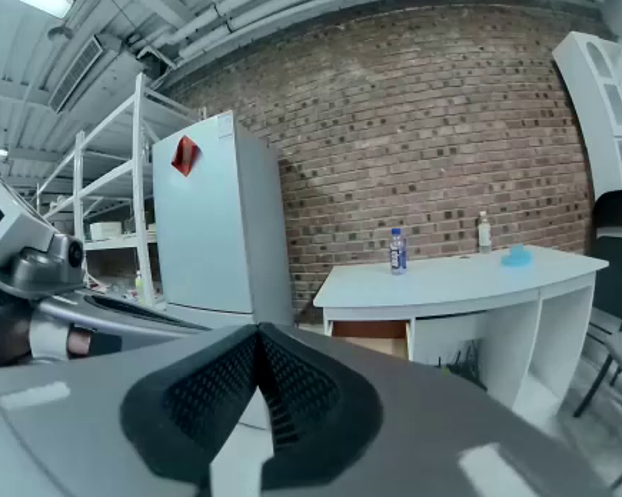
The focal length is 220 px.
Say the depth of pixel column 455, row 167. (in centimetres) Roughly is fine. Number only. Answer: 108
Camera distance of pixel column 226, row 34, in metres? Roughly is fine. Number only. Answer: 0.99
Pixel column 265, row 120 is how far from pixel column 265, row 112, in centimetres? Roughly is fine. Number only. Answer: 6
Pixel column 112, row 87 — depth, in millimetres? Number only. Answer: 1109
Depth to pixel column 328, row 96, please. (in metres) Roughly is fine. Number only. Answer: 1.15
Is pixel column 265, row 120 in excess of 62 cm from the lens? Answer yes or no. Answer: Yes.
